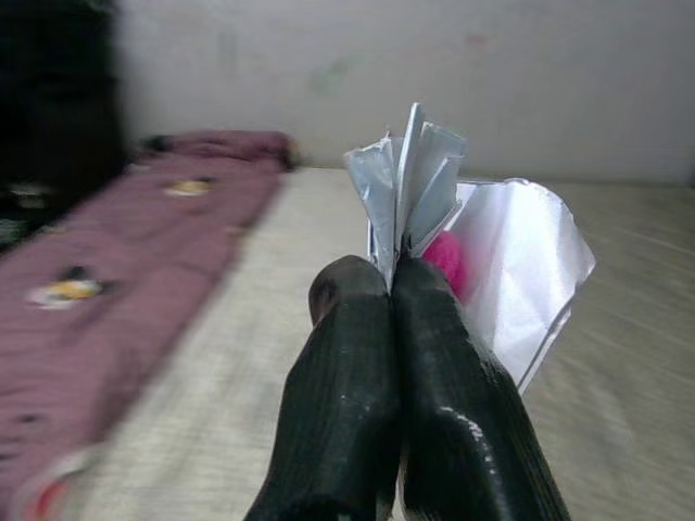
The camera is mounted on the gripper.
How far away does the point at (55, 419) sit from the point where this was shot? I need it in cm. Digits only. 55.1
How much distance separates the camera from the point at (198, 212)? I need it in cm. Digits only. 105.7
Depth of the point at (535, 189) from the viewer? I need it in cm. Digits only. 10.8
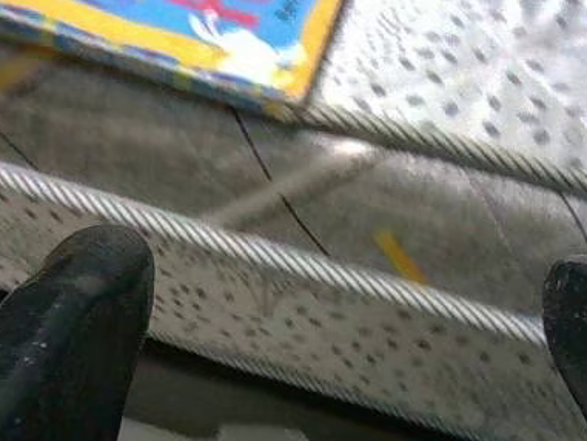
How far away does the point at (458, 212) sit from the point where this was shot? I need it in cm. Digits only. 25.8
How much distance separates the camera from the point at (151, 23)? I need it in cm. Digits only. 26.2
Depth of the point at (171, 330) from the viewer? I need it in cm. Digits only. 38.4
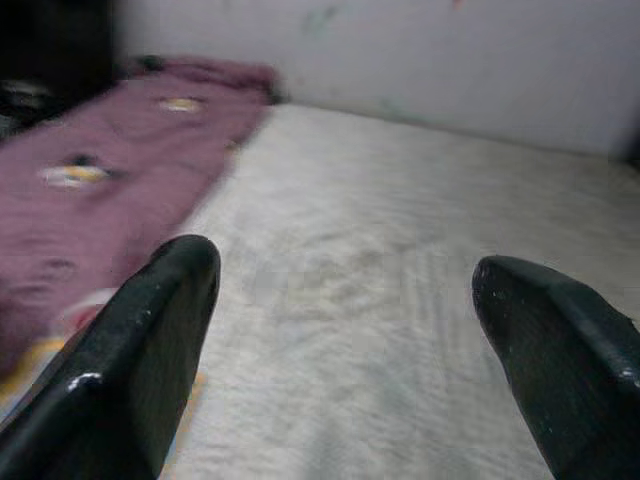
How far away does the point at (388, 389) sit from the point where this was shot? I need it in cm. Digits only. 50.4
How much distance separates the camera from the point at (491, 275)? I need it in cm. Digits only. 9.3
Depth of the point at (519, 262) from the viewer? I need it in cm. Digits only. 9.0
